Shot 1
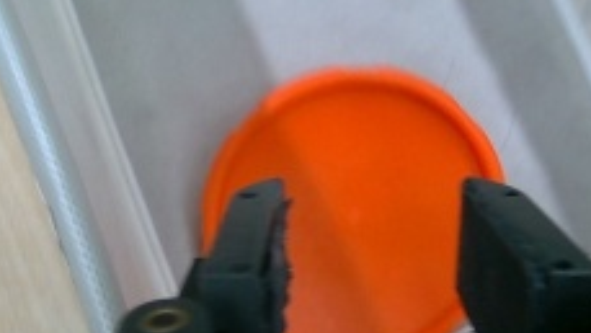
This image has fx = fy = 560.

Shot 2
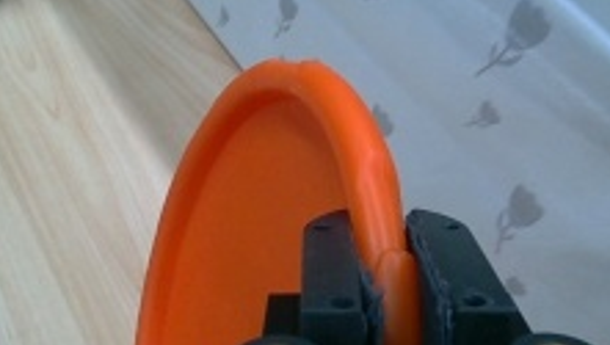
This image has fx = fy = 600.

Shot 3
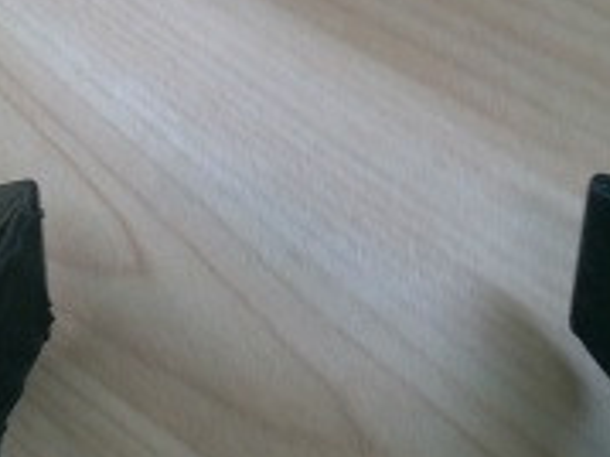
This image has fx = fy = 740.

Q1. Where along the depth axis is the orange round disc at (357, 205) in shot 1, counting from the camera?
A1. 293 millimeters

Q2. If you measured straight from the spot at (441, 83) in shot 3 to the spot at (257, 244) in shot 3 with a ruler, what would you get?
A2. 44 millimeters

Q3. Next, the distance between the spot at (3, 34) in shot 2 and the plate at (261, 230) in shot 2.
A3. 337 millimeters

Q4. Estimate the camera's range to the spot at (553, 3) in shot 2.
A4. 218 millimeters

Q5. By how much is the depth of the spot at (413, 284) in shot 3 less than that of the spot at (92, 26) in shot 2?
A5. 348 millimeters

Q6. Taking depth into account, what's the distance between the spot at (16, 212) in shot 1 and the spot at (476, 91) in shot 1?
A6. 251 millimeters

